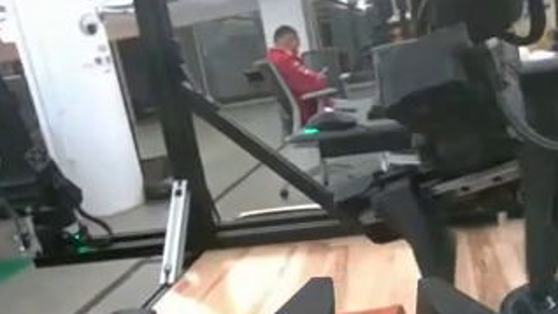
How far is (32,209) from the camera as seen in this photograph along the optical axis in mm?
869

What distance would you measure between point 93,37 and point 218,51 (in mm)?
1058

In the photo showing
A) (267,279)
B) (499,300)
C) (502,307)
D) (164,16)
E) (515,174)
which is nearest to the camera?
(515,174)

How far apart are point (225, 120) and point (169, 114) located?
0.075 metres

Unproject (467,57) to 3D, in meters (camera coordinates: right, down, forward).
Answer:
(0.097, -0.051, 0.288)

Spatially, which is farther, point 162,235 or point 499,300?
point 162,235

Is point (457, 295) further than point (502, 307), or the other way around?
point (502, 307)

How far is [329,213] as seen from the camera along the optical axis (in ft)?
2.607

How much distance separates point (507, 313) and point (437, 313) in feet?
1.361

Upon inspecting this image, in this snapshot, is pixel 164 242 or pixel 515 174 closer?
pixel 515 174

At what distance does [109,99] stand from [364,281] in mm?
3605

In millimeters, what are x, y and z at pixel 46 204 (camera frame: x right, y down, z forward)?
(-339, 71, 859)

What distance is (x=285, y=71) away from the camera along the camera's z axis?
13.099 feet

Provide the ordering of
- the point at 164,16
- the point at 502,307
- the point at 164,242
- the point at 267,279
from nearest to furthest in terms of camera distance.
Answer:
1. the point at 502,307
2. the point at 267,279
3. the point at 164,16
4. the point at 164,242

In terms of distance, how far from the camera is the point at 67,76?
12.675 feet

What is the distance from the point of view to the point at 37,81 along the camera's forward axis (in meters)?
3.811

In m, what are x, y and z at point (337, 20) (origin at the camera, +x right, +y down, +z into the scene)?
(0.463, -1.045, 4.444)

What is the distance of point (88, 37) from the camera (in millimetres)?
3894

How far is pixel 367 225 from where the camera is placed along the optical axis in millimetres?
369

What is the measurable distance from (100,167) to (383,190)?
3.864 metres

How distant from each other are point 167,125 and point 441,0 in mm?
527

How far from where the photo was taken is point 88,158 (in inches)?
155.44

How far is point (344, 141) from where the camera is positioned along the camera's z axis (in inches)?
50.53
